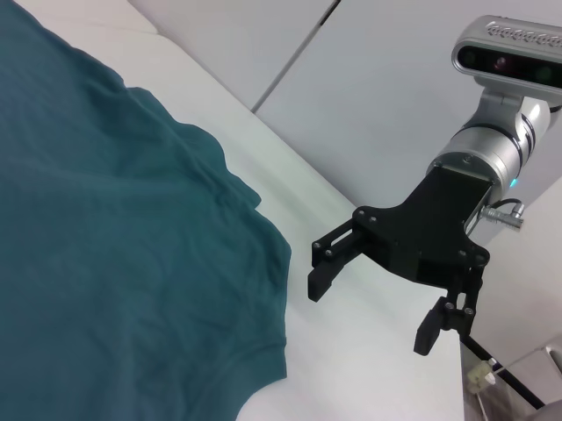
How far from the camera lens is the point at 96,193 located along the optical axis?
0.372 m

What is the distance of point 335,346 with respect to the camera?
1.463ft

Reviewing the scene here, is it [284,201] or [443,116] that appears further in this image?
[443,116]

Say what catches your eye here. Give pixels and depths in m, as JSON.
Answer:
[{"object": "shirt", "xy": [114, 263], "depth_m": 0.339}]

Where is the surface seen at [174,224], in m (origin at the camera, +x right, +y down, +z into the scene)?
(-0.078, 0.008, 0.414)

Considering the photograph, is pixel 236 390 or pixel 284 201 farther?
pixel 284 201

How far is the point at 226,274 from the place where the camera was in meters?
0.413

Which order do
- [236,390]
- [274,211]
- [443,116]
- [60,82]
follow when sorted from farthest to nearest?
[443,116], [274,211], [60,82], [236,390]

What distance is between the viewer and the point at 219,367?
32.9cm

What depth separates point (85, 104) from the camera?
1.538 ft

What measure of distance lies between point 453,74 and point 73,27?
470 mm

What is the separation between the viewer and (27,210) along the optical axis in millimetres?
318

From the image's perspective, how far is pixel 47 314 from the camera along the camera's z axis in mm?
277

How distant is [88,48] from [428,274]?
445 mm

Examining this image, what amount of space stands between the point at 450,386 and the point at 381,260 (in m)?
0.266

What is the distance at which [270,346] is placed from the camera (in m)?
0.382

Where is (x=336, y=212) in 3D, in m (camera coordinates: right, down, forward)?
(0.083, -0.002, 0.716)

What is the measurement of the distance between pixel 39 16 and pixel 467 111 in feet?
1.730
